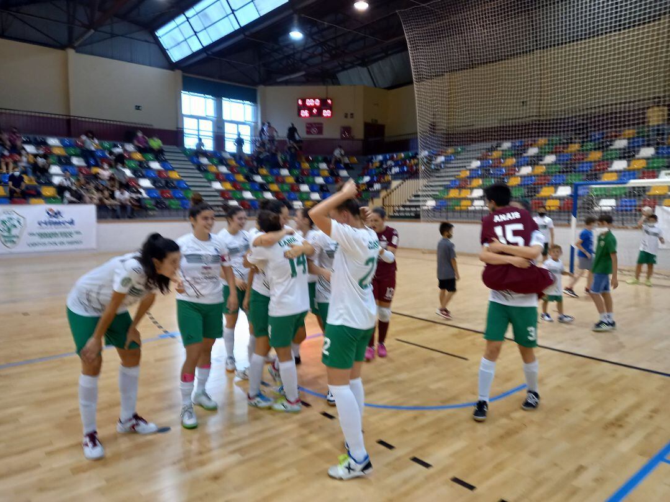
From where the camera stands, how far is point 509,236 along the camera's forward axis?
3554 mm

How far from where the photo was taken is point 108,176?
16479mm

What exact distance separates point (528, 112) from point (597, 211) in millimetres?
4684

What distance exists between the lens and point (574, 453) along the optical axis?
3.27 meters

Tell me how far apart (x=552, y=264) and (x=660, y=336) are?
66.7 inches

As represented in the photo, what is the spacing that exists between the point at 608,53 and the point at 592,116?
2238mm

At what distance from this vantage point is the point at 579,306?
8097 mm

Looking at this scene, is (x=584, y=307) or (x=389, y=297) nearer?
(x=389, y=297)

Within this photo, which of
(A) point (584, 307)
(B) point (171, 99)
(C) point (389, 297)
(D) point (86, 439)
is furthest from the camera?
(B) point (171, 99)

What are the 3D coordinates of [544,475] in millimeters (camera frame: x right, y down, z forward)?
(1343, 1442, 2985)

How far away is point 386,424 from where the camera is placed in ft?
12.2

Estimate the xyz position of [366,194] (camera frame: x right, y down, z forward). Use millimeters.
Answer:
(1527, -2780, 22876)

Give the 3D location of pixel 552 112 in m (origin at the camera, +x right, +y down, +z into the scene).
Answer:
(7.41, -4.71, 15.81)

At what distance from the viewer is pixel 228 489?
2795mm

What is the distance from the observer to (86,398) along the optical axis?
319 centimetres

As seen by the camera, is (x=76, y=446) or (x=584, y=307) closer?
(x=76, y=446)

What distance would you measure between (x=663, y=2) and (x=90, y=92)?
68.4 feet

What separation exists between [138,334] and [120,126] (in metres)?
20.7

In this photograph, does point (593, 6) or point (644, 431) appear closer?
point (644, 431)

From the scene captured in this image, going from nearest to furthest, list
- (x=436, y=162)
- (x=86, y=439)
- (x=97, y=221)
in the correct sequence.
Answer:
1. (x=86, y=439)
2. (x=97, y=221)
3. (x=436, y=162)

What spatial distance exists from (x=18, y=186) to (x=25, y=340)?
10688mm

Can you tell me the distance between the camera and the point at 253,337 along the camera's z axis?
462cm

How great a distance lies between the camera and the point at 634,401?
4.13 meters
